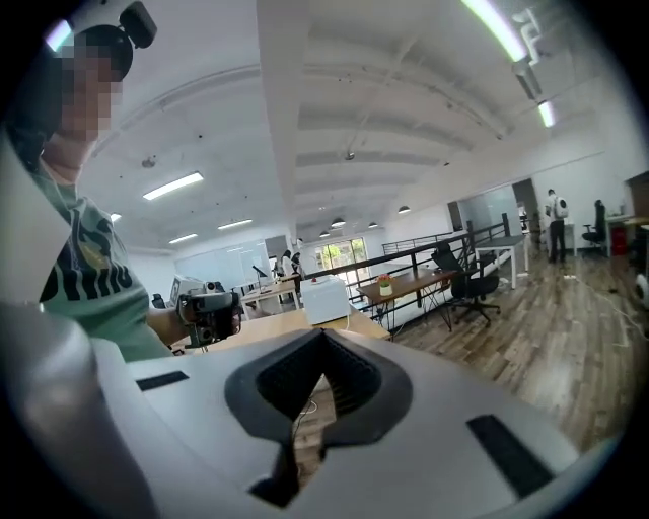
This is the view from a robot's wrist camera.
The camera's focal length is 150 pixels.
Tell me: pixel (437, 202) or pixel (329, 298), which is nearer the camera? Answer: pixel (329, 298)
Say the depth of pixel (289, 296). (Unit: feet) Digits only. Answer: 15.9
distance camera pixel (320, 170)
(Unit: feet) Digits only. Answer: 14.0
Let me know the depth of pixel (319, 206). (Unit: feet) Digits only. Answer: 22.2
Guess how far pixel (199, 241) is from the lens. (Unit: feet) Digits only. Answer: 17.3
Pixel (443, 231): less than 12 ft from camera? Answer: nope
